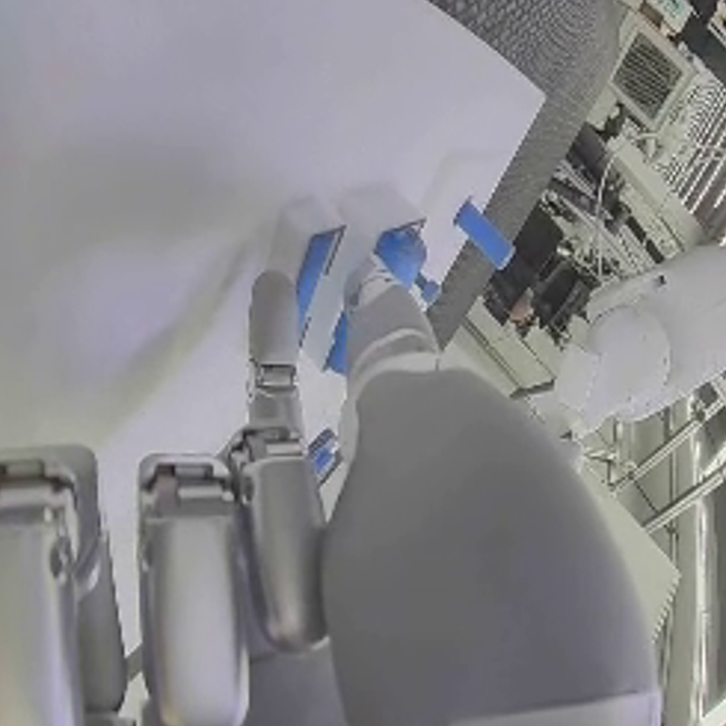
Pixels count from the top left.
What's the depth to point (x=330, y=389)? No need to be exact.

29 cm

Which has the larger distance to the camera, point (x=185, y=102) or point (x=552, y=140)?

point (x=552, y=140)

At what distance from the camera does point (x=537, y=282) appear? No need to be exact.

175 cm

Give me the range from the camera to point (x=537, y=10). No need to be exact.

18 cm

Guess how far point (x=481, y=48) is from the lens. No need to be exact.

17 cm

